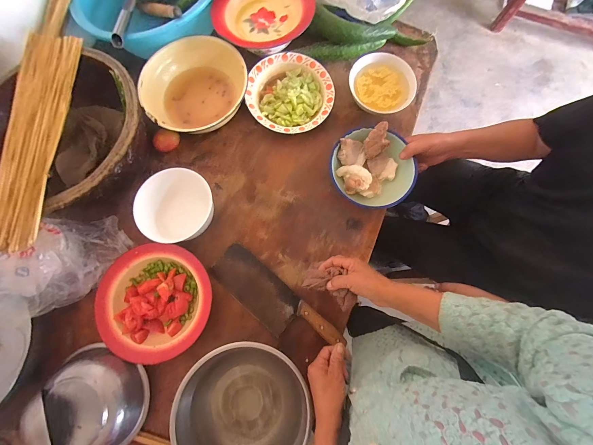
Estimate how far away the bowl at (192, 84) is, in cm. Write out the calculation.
Endpoints: (137, 83), (247, 83)
Real size ≈ 25.4 cm
Size in pixels = 247 − 137 = 110 px
Focal length ≈ 270 px
Depth = focal length × real size ÷ size in pixels = 270 × 25.4 ÷ 110 = 62.3 cm
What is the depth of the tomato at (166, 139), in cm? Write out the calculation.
Endpoints: (152, 140), (180, 140)
Real size ≈ 6.2 cm
Size in pixels = 180 − 152 = 28 px
Depth = focal length × real size ÷ size in pixels = 270 × 6.2 ÷ 28 = 59.8 cm
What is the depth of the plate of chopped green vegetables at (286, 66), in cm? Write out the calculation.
Endpoints: (244, 93), (334, 92)
Real size ≈ 21.5 cm
Size in pixels = √((334 − 244)² + (93 − 92)²) = 90 px
Depth = focal length × real size ÷ size in pixels = 270 × 21.5 ÷ 90 = 64.5 cm
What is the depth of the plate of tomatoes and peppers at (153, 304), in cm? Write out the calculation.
Endpoints: (151, 242), (151, 365)
Real size ≈ 24.1 cm
Size in pixels = 365 − 242 = 123 px
Depth = focal length × real size ÷ size in pixels = 270 × 24.1 ÷ 123 = 52.9 cm
